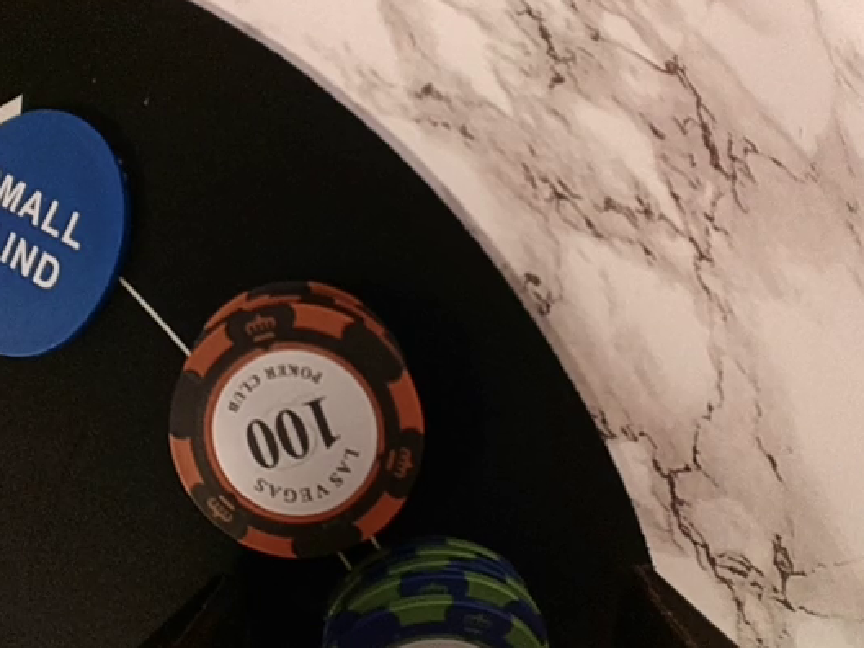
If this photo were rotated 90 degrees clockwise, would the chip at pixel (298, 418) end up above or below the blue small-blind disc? below
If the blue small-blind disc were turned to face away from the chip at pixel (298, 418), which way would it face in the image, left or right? left
